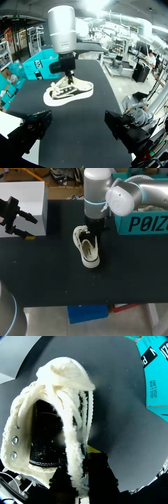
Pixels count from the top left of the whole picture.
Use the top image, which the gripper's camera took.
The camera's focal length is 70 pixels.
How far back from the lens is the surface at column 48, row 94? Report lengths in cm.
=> About 34.6 centimetres from the camera.
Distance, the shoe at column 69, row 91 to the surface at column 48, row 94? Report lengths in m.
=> They're about 0.122 metres apart.
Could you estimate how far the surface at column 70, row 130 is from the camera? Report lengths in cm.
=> About 25.3 centimetres from the camera.
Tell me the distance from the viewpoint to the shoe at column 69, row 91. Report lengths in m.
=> 0.327 metres from the camera.
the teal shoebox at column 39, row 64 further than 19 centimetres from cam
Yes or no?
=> yes
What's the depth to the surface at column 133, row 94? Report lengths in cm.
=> The depth is 94.7 centimetres.
